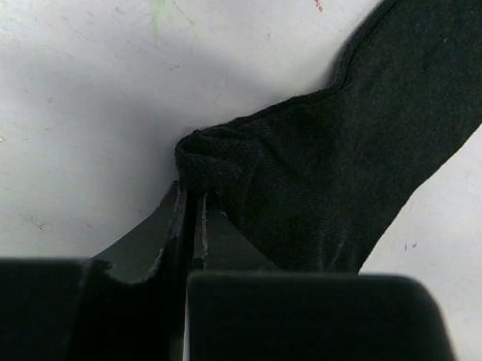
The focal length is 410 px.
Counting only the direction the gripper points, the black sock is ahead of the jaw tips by 2.0 cm.
